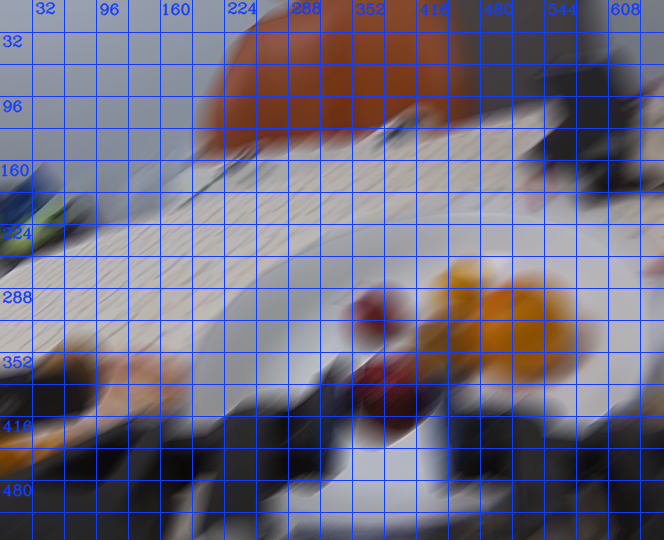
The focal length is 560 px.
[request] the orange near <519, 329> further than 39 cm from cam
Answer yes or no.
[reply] no
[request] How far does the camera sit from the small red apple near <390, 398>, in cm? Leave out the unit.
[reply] 12.4
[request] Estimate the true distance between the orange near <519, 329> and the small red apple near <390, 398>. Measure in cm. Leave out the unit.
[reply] 10.2
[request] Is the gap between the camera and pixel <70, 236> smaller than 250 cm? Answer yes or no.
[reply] yes
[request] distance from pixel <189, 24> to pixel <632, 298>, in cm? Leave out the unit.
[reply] 172.7
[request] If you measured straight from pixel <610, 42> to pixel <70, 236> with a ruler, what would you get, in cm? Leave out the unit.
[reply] 190.4
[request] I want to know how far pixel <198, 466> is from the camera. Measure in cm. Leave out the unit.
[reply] 9.2
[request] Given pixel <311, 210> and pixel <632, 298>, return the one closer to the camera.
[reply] pixel <632, 298>
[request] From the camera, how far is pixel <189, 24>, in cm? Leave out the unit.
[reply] 162.6
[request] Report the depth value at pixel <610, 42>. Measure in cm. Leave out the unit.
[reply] 143.8
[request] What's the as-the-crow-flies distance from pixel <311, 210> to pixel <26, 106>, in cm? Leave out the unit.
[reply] 178.6
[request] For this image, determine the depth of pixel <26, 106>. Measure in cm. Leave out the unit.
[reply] 177.2
